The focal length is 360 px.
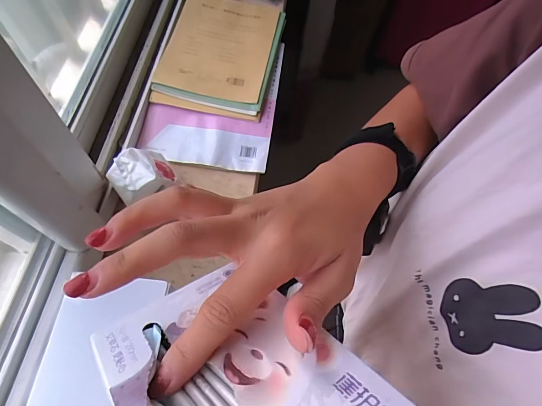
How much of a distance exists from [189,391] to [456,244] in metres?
0.16

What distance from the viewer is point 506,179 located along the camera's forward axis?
191mm

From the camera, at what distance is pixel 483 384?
19.1 cm

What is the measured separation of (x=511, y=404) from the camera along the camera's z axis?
17.8cm

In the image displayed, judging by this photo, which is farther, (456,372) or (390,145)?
(390,145)

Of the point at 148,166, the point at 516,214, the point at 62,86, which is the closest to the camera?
the point at 516,214

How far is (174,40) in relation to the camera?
2.004 feet

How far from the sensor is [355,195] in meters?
0.23

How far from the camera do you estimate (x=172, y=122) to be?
57.0cm

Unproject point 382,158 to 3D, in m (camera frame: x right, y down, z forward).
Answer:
(0.082, -0.034, 0.264)

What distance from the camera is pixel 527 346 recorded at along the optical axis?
0.18 m

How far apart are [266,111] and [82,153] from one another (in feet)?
0.97

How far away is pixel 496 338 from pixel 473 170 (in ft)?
0.30

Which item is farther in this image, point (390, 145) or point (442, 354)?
point (390, 145)

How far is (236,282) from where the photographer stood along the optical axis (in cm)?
16.6

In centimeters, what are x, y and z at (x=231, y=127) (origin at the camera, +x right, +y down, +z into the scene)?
(-6.5, -12.5, 57.4)

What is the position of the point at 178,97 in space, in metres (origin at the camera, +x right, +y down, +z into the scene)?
(-0.153, -0.174, 0.576)

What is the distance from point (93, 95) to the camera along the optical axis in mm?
526

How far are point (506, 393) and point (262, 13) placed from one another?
0.68 meters

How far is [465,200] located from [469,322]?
0.07m

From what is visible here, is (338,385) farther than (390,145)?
No

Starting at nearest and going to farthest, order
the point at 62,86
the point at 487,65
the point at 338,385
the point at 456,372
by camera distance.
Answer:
the point at 338,385
the point at 456,372
the point at 487,65
the point at 62,86

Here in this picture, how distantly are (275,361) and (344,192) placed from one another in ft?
0.36
